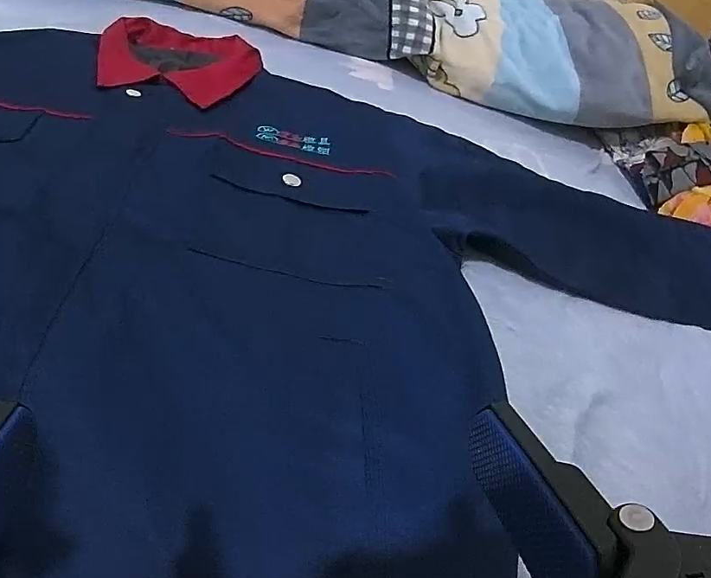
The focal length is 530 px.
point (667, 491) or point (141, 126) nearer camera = point (667, 491)
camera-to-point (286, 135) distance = 0.43 m
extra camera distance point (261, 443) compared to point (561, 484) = 0.14 m
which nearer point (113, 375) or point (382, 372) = point (113, 375)
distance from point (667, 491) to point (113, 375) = 0.35 m
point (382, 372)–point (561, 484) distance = 0.19 m
